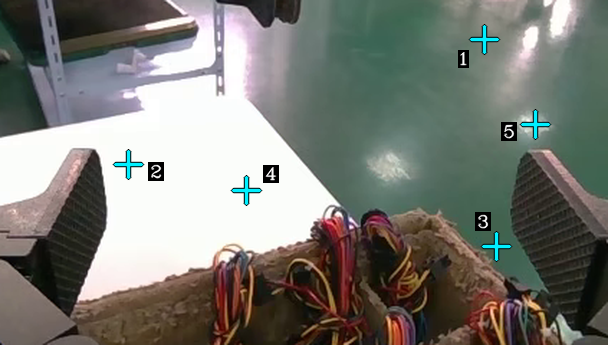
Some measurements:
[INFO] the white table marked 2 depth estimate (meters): 1.02
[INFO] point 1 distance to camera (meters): 3.05
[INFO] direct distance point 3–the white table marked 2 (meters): 1.28
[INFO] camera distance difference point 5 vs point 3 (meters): 0.55
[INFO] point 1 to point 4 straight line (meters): 2.39
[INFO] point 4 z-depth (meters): 0.97
